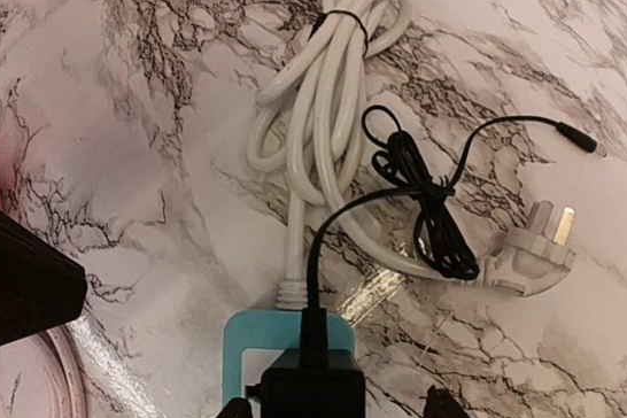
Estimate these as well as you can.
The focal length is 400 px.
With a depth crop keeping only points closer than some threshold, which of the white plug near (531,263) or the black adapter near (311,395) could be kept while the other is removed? the black adapter
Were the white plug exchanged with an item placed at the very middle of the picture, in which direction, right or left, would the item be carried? right
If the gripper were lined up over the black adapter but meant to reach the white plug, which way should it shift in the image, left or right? right
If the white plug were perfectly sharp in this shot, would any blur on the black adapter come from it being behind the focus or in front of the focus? in front of the focus
